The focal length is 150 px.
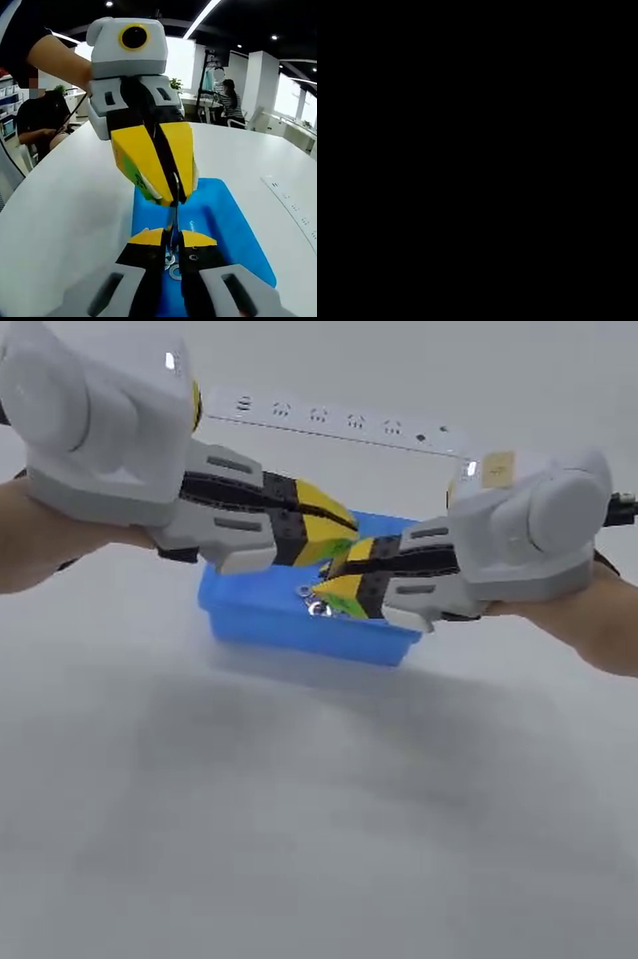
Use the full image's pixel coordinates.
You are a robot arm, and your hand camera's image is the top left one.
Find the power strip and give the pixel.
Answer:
(298, 217)

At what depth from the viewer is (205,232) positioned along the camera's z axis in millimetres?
170

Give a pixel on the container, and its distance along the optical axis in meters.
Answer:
[228,224], 0.152 meters

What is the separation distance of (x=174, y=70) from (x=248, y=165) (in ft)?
13.75

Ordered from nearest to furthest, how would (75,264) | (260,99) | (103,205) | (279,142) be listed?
1. (75,264)
2. (103,205)
3. (279,142)
4. (260,99)

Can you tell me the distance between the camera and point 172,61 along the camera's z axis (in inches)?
139.02

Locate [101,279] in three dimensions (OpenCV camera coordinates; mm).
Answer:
(-28, 53, 45)

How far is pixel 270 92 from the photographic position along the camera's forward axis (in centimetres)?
287.4

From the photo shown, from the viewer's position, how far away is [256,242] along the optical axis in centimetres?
10.1

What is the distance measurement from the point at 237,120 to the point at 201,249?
7.041 ft

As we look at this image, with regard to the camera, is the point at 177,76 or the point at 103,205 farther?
the point at 177,76

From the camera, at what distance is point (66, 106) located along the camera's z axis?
1034 millimetres

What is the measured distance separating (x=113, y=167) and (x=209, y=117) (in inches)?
82.99

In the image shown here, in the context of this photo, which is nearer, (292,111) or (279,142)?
(279,142)

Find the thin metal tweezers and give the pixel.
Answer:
[172,219]

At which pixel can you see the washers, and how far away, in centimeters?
(173, 267), 12.5 centimeters

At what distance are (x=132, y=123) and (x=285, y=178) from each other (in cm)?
43.1

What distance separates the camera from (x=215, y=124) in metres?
2.12

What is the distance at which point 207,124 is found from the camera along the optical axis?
2.204 feet

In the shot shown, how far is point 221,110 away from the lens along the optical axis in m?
2.07

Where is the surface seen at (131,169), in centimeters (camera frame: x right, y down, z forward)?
(-1.5, 0.6, 7.8)
